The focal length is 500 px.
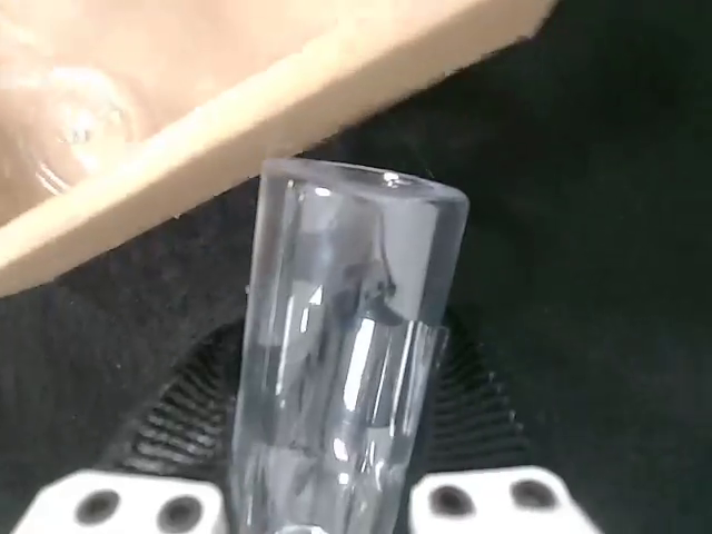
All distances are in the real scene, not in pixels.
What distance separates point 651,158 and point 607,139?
0.010 metres

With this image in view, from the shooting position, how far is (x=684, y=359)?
122 mm

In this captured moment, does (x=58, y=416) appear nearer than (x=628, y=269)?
No

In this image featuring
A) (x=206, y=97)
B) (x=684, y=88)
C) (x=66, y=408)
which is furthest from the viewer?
(x=66, y=408)

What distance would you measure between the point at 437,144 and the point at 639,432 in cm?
9.0

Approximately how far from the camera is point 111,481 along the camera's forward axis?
79mm

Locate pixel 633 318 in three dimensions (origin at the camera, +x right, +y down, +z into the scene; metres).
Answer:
(0.069, 0.014, 0.123)

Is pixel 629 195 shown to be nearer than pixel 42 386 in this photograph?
Yes

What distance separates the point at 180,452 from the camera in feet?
0.286

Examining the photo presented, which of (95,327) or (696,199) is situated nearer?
(696,199)

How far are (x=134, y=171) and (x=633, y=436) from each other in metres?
0.132

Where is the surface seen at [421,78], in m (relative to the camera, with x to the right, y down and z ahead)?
(0.015, -0.039, 0.106)

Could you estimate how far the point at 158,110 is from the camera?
142mm

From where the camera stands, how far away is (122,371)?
16.6 centimetres

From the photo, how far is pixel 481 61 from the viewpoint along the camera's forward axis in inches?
4.63

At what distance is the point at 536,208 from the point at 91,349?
0.145 metres

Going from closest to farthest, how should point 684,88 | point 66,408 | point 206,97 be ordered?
point 684,88 → point 206,97 → point 66,408

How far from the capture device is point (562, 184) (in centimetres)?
12.0

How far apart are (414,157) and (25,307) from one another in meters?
0.140

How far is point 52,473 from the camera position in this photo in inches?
7.28

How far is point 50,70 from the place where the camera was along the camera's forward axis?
0.150 metres

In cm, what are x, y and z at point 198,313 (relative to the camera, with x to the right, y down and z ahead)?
(-4.6, 1.5, 15.3)

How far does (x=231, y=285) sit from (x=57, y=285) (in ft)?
0.203
